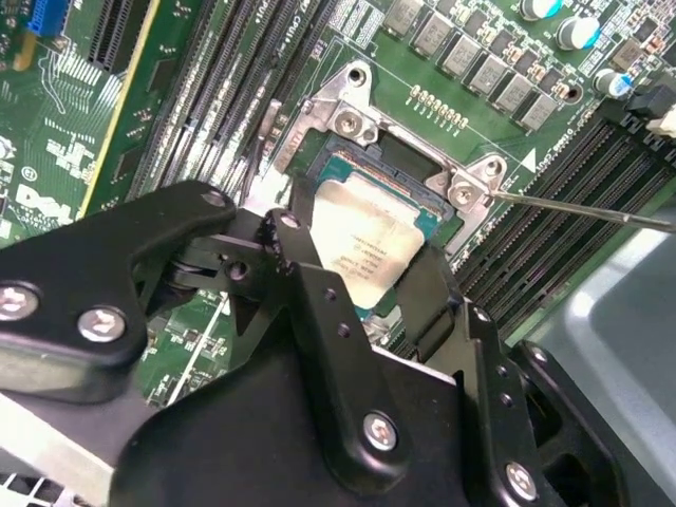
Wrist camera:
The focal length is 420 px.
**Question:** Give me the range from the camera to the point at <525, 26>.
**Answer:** approx. 12.6 centimeters

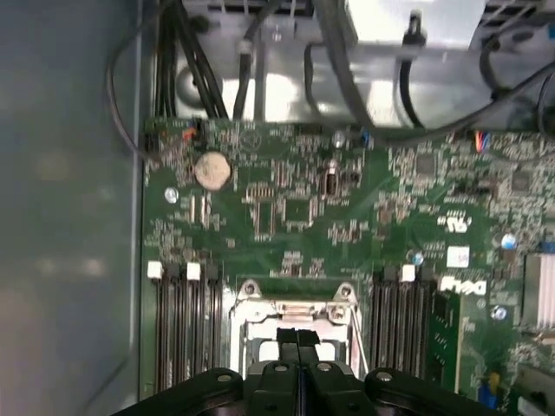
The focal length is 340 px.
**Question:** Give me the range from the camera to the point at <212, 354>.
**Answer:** approx. 20.1 centimeters

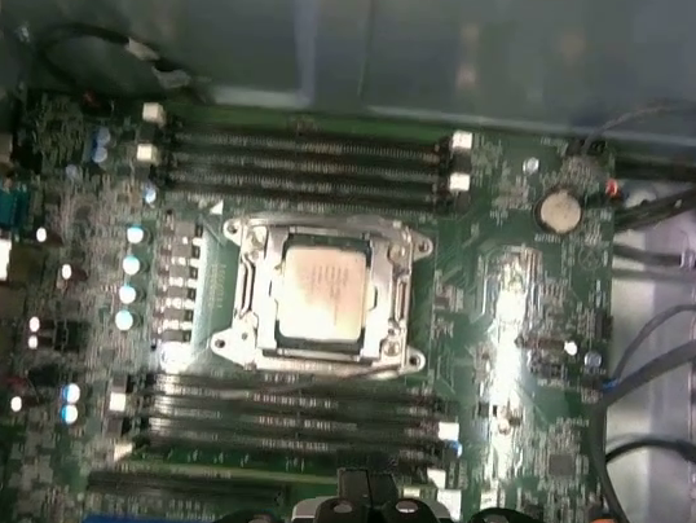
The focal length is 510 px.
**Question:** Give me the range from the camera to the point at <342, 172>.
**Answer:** approx. 26.1 centimeters

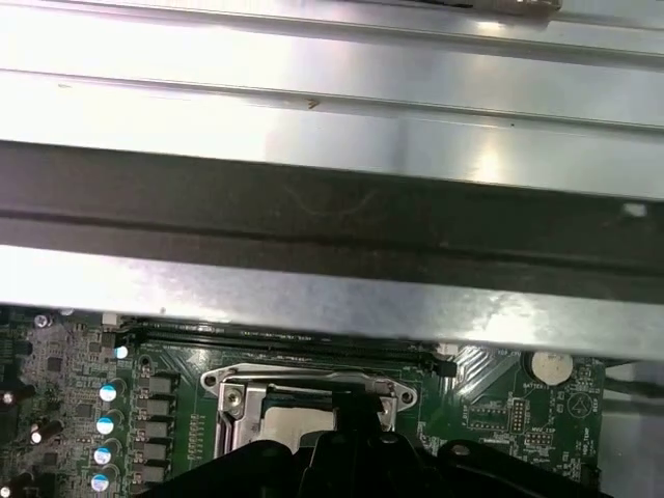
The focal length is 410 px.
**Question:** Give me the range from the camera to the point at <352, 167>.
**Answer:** approx. 22.6 centimeters

